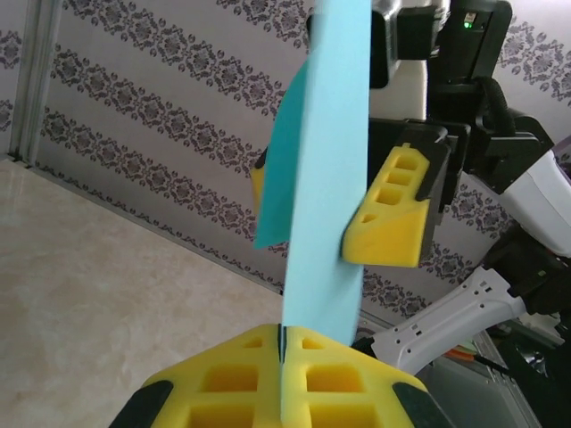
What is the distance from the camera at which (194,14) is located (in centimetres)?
63.4

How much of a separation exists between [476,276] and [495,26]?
32.0cm

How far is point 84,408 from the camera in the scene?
1.335 ft

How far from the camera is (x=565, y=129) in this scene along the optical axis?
63.3 centimetres

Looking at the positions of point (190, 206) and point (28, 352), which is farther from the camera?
point (190, 206)

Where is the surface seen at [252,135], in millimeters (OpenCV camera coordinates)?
(-56, -166, 711)

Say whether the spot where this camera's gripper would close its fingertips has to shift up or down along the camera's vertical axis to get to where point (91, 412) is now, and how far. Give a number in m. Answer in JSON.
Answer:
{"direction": "down", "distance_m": 0.195}

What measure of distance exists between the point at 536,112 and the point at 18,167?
1.001 metres

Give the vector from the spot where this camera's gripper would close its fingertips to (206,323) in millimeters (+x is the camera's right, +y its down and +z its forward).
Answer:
(-125, 147, 504)

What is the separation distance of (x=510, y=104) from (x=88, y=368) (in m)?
0.795

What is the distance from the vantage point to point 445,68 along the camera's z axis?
9.30 inches

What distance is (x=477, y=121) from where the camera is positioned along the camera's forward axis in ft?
0.860

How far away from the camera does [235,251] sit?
82.5 cm

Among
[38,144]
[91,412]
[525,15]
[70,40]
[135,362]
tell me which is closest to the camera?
[91,412]

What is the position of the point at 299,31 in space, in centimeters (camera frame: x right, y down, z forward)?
(3.5, -33.0, 62.1)

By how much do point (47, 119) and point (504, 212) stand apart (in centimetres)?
98.1

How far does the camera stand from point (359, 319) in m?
0.832

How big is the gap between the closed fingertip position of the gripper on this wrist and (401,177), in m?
0.104

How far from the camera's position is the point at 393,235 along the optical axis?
14.8 centimetres

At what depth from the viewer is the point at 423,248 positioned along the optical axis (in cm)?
16.7

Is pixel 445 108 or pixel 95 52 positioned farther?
pixel 95 52

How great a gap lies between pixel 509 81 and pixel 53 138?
928mm

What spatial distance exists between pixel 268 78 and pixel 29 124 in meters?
0.528

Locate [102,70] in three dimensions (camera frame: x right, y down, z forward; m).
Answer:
(-0.357, -0.294, 0.700)

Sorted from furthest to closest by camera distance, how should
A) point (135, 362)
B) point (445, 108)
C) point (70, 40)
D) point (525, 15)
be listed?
point (70, 40), point (525, 15), point (135, 362), point (445, 108)

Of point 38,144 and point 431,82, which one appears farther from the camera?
point 38,144

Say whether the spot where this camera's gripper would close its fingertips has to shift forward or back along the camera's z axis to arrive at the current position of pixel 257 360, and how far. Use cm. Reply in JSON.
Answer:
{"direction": "back", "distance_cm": 2.2}
